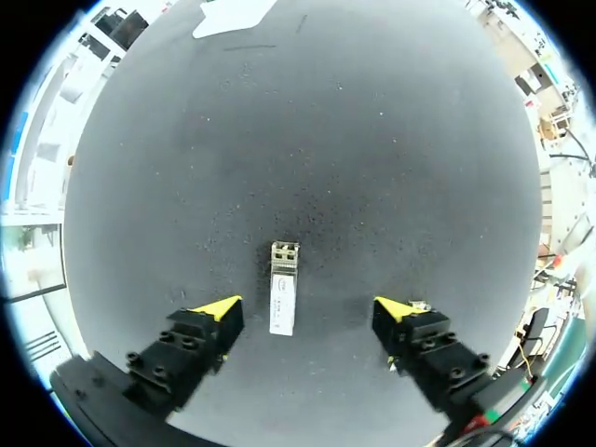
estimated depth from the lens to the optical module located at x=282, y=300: 10.2 cm
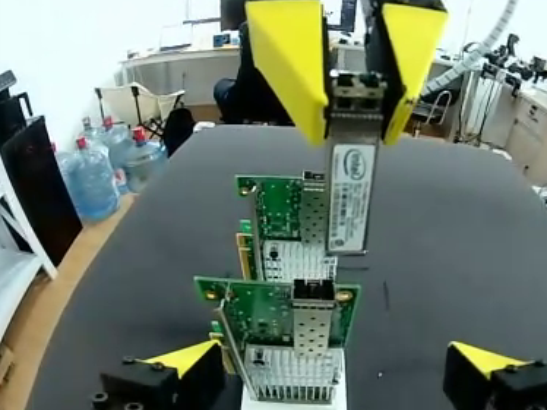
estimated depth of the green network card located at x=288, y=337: 13.6 cm
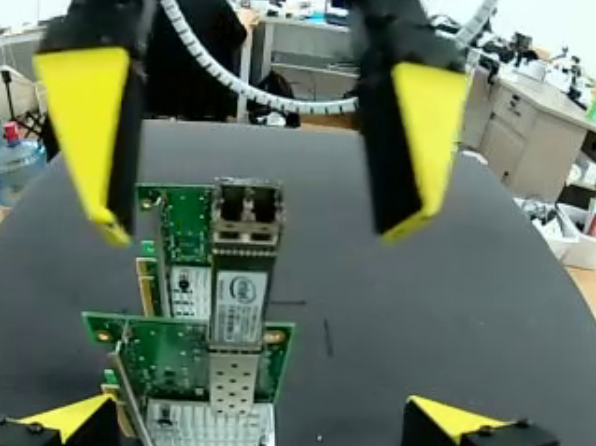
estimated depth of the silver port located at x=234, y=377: 12.2 cm
